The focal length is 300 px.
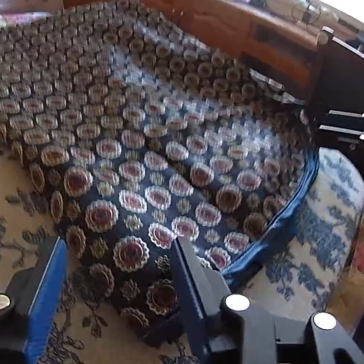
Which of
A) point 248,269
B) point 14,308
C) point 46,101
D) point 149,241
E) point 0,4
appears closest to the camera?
point 14,308

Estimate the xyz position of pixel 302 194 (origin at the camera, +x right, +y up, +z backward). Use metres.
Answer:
(0.091, -0.010, -0.216)

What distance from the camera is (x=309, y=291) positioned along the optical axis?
17.9 centimetres

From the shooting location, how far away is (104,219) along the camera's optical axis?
136 millimetres

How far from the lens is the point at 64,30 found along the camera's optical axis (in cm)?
29.0

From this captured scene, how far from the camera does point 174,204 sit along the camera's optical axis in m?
0.167

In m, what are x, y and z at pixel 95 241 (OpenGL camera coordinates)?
(-0.038, -0.027, -0.132)

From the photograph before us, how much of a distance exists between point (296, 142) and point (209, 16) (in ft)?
4.043

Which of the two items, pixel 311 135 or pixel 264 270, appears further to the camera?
pixel 311 135

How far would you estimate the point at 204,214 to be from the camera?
0.555 ft

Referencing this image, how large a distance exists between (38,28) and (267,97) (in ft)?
0.859

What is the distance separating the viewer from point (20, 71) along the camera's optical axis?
229 millimetres

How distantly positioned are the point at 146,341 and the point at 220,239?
2.58 inches

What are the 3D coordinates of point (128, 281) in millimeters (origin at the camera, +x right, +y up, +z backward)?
(-22, -43, -123)

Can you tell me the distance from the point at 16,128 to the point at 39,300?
0.453ft

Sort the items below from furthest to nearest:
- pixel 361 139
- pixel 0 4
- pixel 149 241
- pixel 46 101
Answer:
1. pixel 0 4
2. pixel 361 139
3. pixel 46 101
4. pixel 149 241

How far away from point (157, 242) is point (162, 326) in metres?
0.037

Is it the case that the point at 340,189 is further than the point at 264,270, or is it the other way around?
the point at 340,189

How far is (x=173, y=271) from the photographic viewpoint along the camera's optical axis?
0.105m

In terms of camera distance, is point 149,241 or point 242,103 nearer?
point 149,241

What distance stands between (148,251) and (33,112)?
5.37 inches

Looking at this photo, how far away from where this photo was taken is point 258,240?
164mm

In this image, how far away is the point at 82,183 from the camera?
14.5cm
